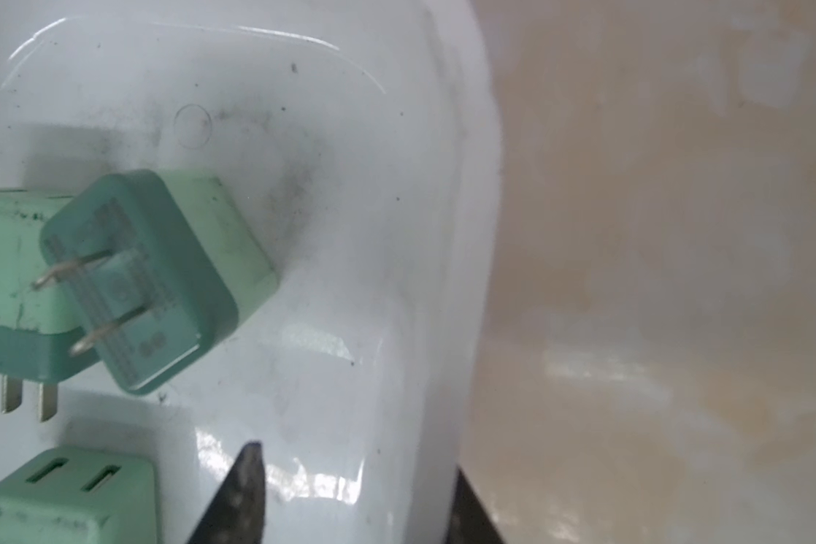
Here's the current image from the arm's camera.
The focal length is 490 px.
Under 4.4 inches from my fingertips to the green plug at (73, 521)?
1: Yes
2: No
1
